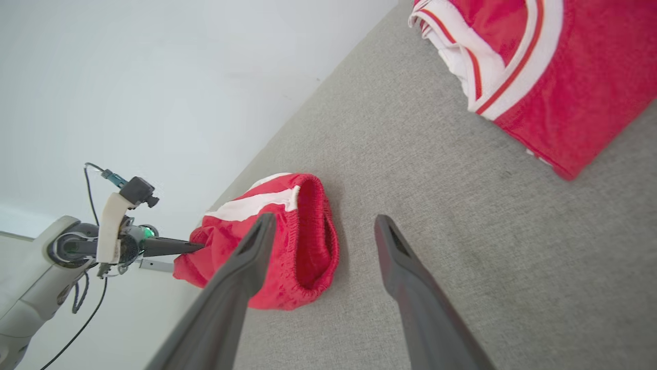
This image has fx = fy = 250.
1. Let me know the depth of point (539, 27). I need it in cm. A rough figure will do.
Somewhere near 12 cm.
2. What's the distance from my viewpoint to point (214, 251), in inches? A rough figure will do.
That's 12 in.
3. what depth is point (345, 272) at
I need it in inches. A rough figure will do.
The depth is 8 in.
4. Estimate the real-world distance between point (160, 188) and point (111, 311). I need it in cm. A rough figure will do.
My estimate is 48 cm.
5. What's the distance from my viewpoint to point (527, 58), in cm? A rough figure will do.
It's roughly 13 cm from the lens.
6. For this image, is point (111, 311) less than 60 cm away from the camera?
nope
